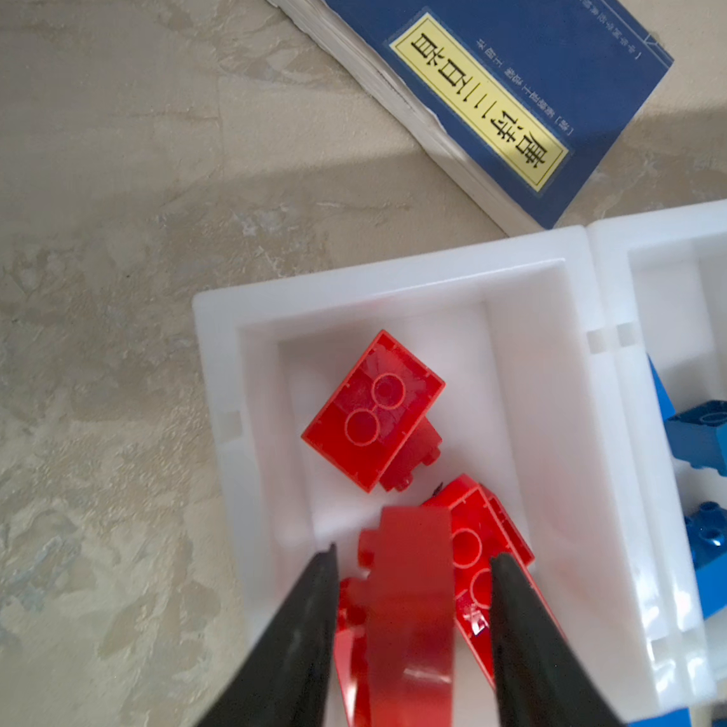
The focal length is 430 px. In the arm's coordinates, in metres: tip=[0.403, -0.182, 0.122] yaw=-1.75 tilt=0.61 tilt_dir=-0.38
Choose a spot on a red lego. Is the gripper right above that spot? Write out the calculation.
Red lego: at (371, 431)
Going straight down, the gripper lands at: (415, 584)
Error right in the picture ≈ -0.007 m
Error up in the picture ≈ 0.026 m
Picture right, in the arm's axes = (cos(yaw), sin(yaw)) = (cos(-1.75), sin(-1.75)) = (-0.178, -0.984)
Picture up, in the arm's axes = (-sin(yaw), cos(yaw)) = (0.984, -0.178)
Move = error right · picture right + error up · picture up = -0.007 · (-0.178, -0.984) + 0.026 · (0.984, -0.178) = (0.027, 0.002) m
New position = tip + move = (0.403, -0.182) + (0.027, 0.002) = (0.430, -0.180) m
Distance to move = √(0.027² + 0.002²) = 0.027 m
Lined up (within 0.02 m)? 0.027 ≥ 0.02, so no
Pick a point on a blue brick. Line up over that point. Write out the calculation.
Blue brick: at (723, 436)
Going straight down, the gripper lands at: (415, 584)
Error right in the picture ≈ 0.146 m
Error up in the picture ≈ 0.020 m
Picture right, in the arm's axes = (cos(yaw), sin(yaw)) = (cos(-1.75), sin(-1.75)) = (-0.178, -0.984)
Picture up, in the arm's axes = (-sin(yaw), cos(yaw)) = (0.984, -0.178)
Move = error right · picture right + error up · picture up = 0.146 · (-0.178, -0.984) + 0.020 · (0.984, -0.178) = (-0.006, -0.147) m
New position = tip + move = (0.403, -0.182) + (-0.006, -0.147) = (0.397, -0.329) m
Distance to move = √((-0.006)² + (-0.147)²) = 0.147 m
Lined up already (within 0.02 m)? 0.147 ≥ 0.02, so no
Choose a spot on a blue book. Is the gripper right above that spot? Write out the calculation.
Blue book: at (515, 50)
Going straight down, the gripper lands at: (415, 584)
Error right in the picture ≈ 0.062 m
Error up in the picture ≈ 0.192 m
Picture right, in the arm's axes = (cos(yaw), sin(yaw)) = (cos(-1.75), sin(-1.75)) = (-0.178, -0.984)
Picture up, in the arm's axes = (-sin(yaw), cos(yaw)) = (0.984, -0.178)
Move = error right · picture right + error up · picture up = 0.062 · (-0.178, -0.984) + 0.192 · (0.984, -0.178) = (0.178, -0.095) m
New position = tip + move = (0.403, -0.182) + (0.178, -0.095) = (0.581, -0.277) m
Distance to move = √(0.178² + (-0.095)²) = 0.202 m
Lined up (within 0.02 m)? 0.202 ≥ 0.02, so no
